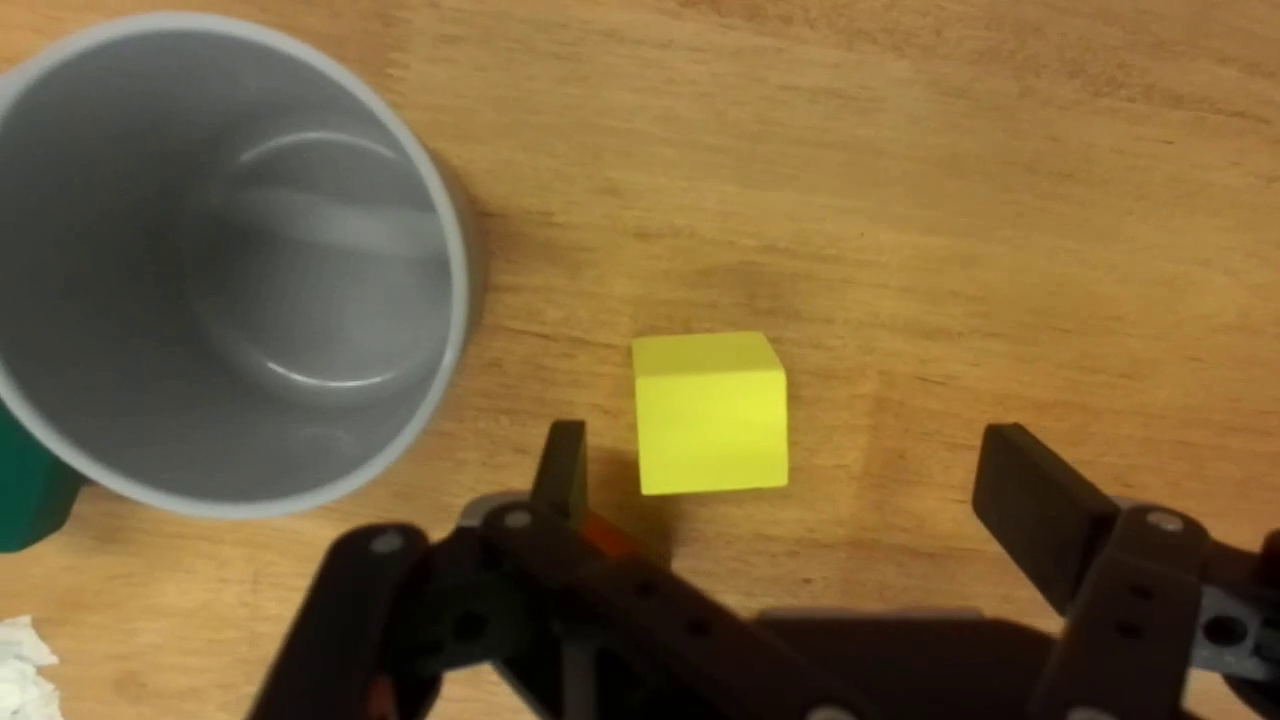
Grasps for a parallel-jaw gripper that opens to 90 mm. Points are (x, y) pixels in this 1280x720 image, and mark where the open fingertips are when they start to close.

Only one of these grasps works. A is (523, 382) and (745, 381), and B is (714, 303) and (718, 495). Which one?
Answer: B

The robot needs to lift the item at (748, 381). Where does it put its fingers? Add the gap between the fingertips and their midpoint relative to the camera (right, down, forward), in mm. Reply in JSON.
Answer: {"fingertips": [[588, 406], [807, 397]], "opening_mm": 55, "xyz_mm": [14, 9, 185]}

